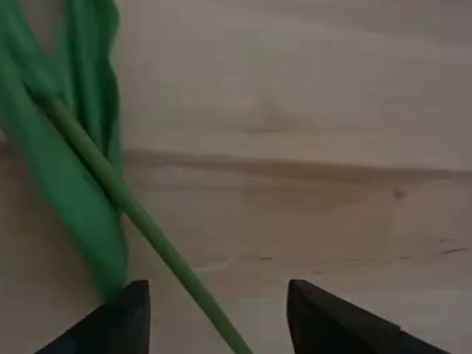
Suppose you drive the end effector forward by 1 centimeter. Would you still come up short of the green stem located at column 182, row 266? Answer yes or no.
yes

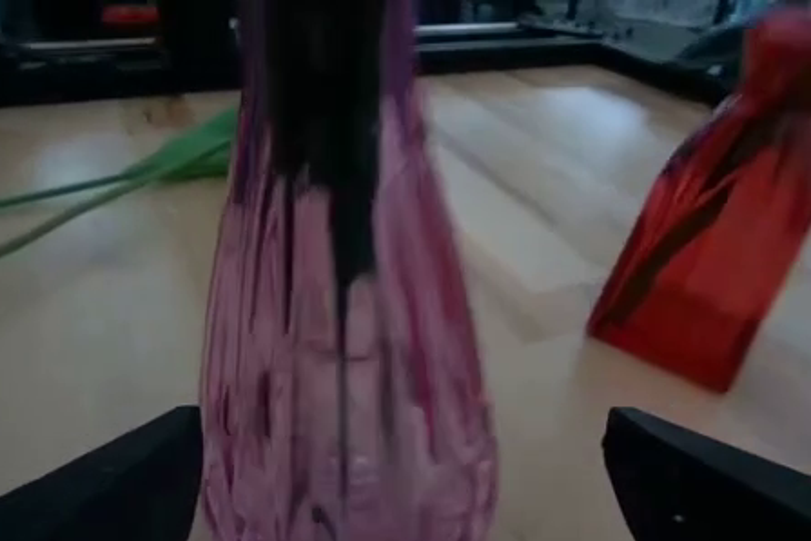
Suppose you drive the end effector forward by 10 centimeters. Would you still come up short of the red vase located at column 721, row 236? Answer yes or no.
no

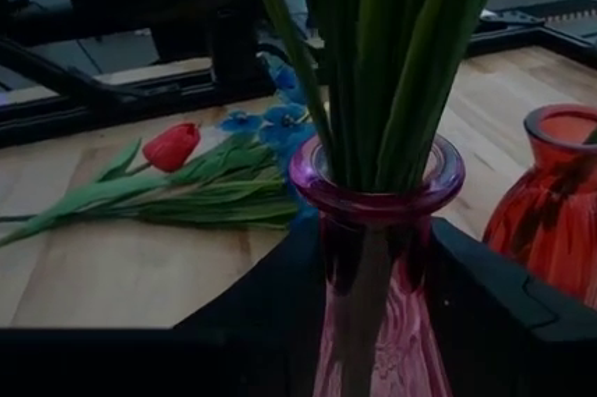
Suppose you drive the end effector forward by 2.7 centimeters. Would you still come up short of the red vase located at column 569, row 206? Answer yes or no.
yes

